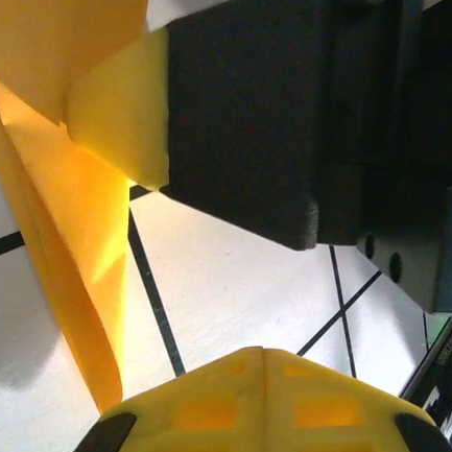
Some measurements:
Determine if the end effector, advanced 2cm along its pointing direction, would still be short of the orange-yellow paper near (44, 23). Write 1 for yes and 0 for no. 1
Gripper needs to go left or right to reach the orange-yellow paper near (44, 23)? Left.
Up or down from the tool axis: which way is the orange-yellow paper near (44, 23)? Up.
